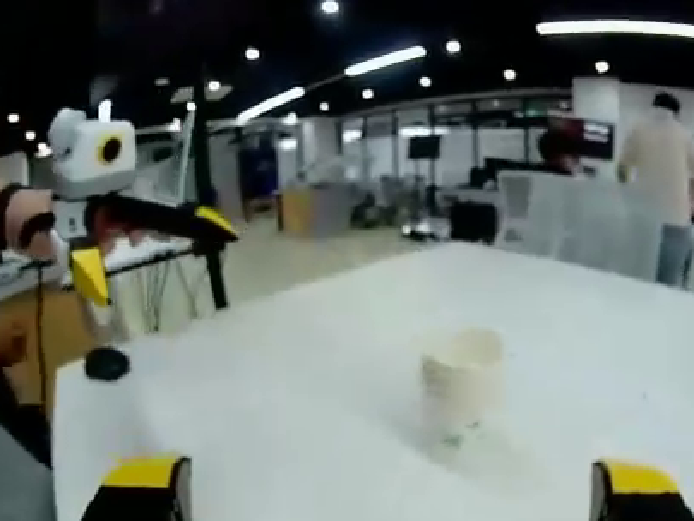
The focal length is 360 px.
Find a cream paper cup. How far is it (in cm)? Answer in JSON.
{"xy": [465, 353], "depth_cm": 30.8}
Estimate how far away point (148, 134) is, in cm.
471.0
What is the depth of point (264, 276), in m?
3.552
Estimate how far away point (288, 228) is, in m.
5.389
